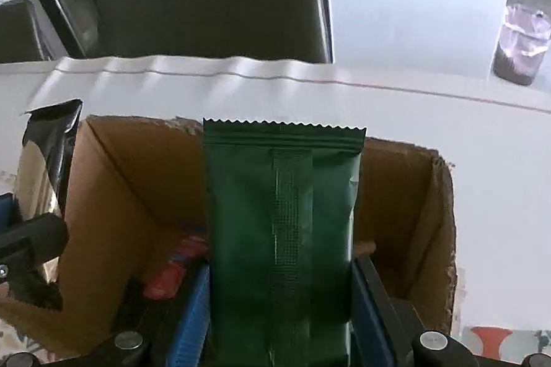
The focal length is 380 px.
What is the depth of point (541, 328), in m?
0.24
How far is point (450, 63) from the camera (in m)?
1.25
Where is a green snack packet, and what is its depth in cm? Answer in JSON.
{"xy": [282, 184], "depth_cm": 11.5}
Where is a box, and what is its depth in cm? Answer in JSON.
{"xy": [138, 173], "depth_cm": 27.4}
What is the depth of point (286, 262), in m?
0.11
